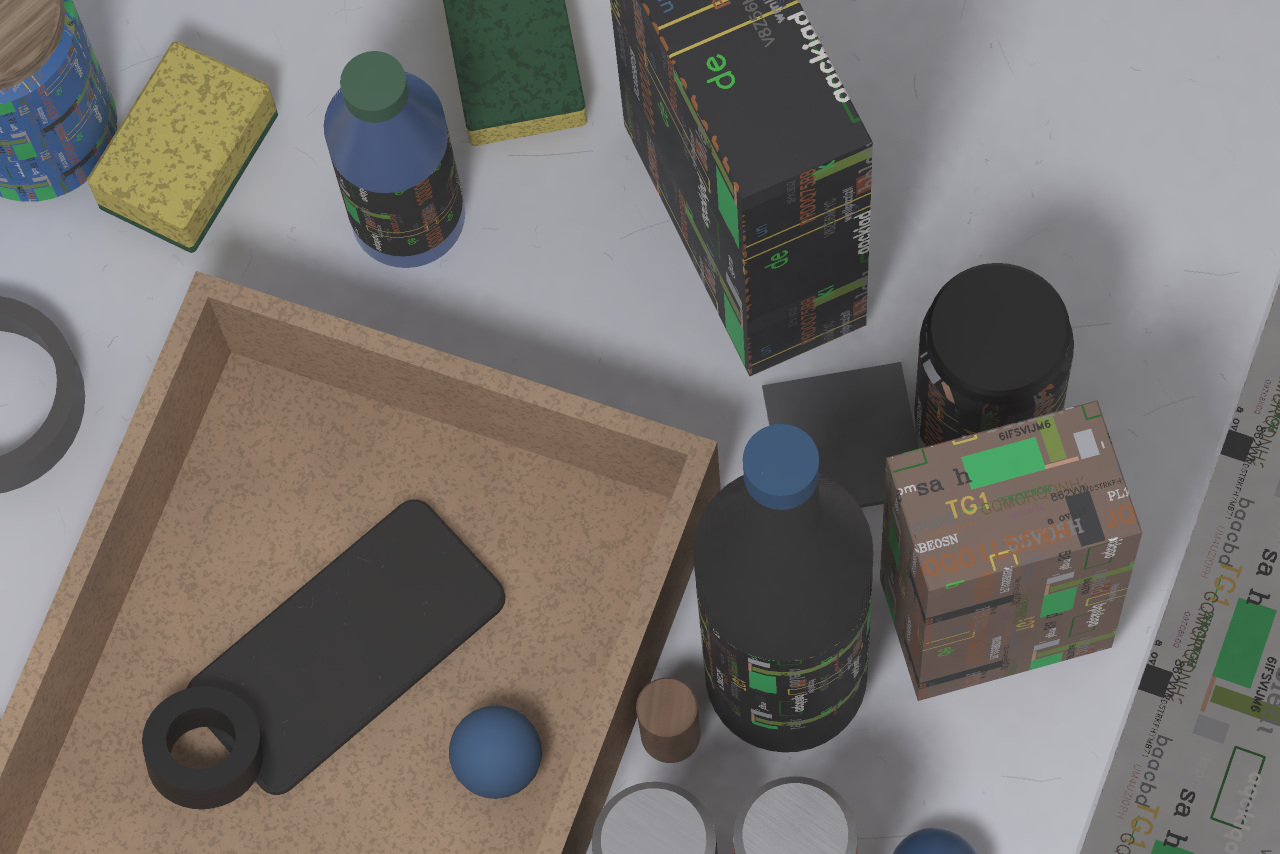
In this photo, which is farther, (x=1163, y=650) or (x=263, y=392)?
(x=1163, y=650)

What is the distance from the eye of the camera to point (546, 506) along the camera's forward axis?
1759mm

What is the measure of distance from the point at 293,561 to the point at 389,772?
0.12 m

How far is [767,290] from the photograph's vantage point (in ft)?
5.54

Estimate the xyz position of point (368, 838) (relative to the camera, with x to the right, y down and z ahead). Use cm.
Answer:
(-12.6, 19.1, 170.7)

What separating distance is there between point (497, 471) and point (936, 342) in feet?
0.77

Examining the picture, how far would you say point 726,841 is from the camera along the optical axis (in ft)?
5.58

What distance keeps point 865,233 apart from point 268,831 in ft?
1.28

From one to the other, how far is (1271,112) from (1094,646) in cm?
29.4

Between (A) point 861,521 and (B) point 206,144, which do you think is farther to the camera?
(B) point 206,144

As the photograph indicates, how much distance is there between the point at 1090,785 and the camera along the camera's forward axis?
5.589ft

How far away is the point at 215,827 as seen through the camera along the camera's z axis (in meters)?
1.71

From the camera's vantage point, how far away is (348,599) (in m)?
1.74

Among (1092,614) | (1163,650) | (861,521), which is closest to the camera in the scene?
(861,521)

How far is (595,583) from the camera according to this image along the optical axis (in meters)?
1.75

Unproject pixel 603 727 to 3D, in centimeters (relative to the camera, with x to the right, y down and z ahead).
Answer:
(-1.6, 13.4, 164.6)

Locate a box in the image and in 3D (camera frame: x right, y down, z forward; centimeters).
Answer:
(1007,549), at (15.6, 5.2, 156.4)

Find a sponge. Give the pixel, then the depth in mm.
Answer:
(183, 146), 1798 mm

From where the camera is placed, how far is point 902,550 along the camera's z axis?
1615mm
